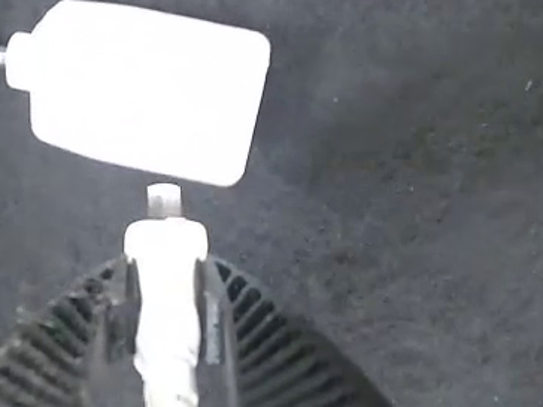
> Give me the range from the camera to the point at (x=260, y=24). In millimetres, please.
I'd estimate 151 mm.
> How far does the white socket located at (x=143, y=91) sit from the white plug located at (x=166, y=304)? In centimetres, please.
Just about 4.5 cm.
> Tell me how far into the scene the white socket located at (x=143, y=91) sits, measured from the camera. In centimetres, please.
Depth: 13.8 cm.
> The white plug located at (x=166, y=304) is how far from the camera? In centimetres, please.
Depth: 12.3 cm.
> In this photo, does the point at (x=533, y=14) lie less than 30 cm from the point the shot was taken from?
yes
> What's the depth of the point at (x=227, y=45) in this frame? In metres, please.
I'd estimate 0.137 m.
